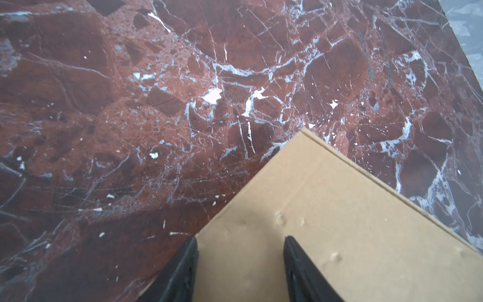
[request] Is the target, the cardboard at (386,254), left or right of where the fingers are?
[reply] right
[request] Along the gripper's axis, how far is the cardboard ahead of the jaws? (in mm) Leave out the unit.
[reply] 8
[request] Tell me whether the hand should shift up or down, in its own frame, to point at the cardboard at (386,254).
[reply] down
